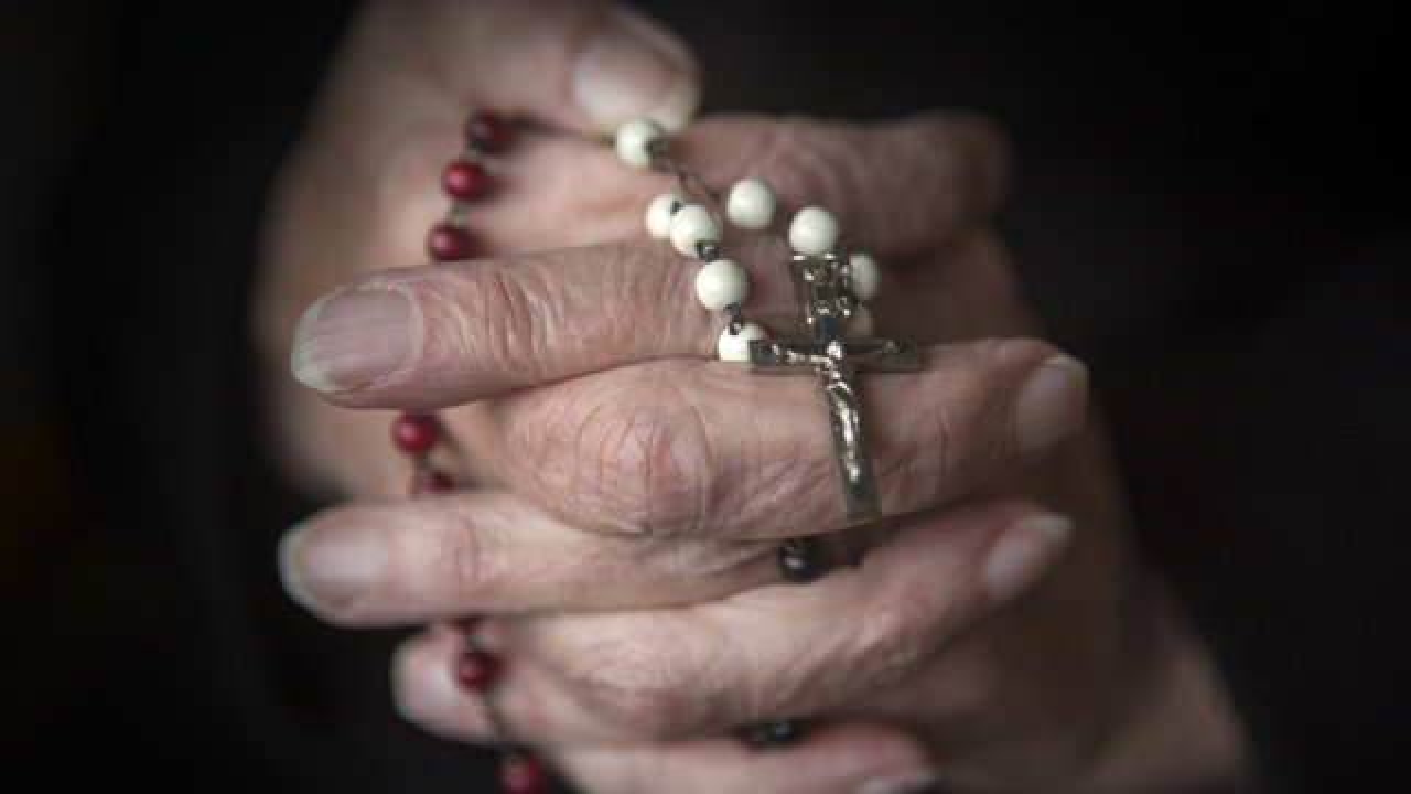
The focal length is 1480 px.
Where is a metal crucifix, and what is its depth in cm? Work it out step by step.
Position in the image: (836, 371)
Edges: (814, 256), (867, 519)
Apparent size = √((867 − 814)² + (519 − 256)²) = 268 px
True size ≈ 3.7 cm
Depth = focal length × true size ÷ apparent size = 1480 × 3.7 ÷ 268 = 20.4 cm
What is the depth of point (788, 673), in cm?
23.0
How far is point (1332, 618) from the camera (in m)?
0.244
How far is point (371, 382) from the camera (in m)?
0.206
